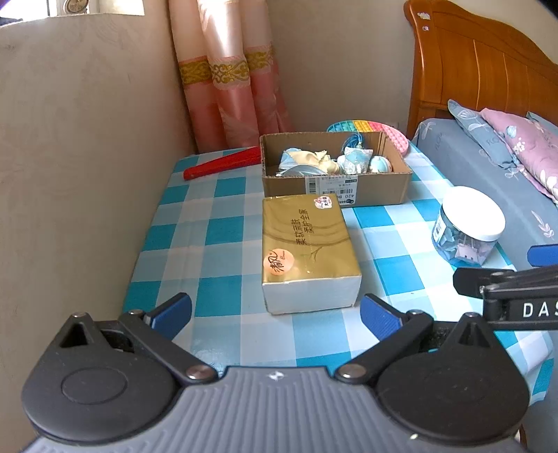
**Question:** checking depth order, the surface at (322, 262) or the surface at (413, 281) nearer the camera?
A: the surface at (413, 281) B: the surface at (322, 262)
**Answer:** B

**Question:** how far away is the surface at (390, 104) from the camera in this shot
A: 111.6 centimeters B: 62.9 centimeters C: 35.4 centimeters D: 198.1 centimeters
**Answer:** A

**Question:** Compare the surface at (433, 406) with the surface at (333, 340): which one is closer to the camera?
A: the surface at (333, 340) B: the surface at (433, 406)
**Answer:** B

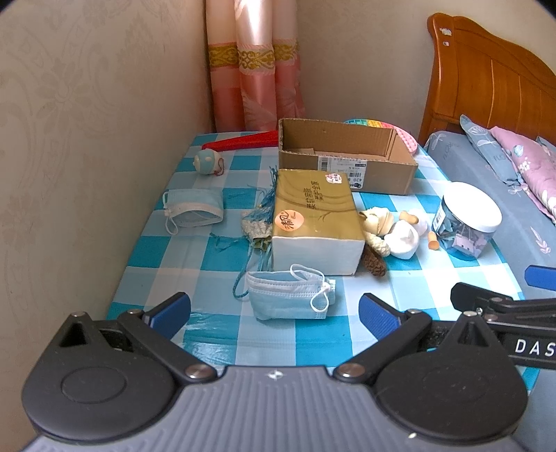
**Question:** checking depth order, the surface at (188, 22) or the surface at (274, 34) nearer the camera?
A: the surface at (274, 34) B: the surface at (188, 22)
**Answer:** B

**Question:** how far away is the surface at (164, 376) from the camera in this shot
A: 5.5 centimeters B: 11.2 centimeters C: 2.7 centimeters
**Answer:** A

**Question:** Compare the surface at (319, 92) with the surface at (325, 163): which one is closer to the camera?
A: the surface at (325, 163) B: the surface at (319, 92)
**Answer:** A

